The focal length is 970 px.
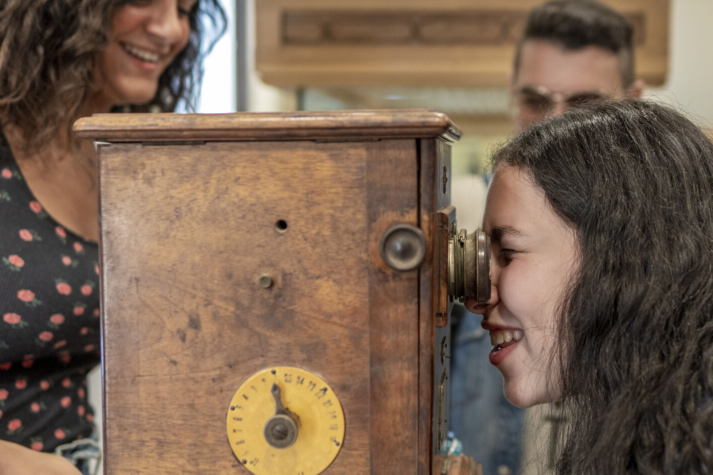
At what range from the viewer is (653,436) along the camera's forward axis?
820 mm

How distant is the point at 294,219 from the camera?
2.77ft

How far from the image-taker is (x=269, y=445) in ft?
2.81

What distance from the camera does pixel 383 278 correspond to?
2.74ft

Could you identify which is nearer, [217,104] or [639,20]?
[639,20]

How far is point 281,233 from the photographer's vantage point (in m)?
0.85

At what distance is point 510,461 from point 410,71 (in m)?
0.98

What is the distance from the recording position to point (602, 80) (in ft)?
6.04

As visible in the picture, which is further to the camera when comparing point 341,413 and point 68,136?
point 68,136

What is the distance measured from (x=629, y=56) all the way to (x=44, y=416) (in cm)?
130

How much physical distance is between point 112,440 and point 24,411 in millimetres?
339

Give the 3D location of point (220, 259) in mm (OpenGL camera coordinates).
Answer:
(-116, -19, -861)

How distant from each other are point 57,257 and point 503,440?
3.21 feet

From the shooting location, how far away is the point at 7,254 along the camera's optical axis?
3.67ft

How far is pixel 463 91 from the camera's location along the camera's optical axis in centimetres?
250

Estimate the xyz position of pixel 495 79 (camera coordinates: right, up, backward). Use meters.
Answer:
(0.34, 0.38, -2.31)

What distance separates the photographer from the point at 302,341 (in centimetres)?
85

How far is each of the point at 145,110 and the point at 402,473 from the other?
87cm

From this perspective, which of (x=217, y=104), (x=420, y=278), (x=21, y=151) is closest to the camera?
(x=420, y=278)

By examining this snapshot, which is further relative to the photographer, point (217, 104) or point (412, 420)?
point (217, 104)

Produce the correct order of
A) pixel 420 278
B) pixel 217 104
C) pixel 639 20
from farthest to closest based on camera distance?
pixel 217 104
pixel 639 20
pixel 420 278

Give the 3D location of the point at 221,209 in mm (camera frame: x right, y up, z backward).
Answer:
(-115, 25, -857)

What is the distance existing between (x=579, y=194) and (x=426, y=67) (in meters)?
1.46
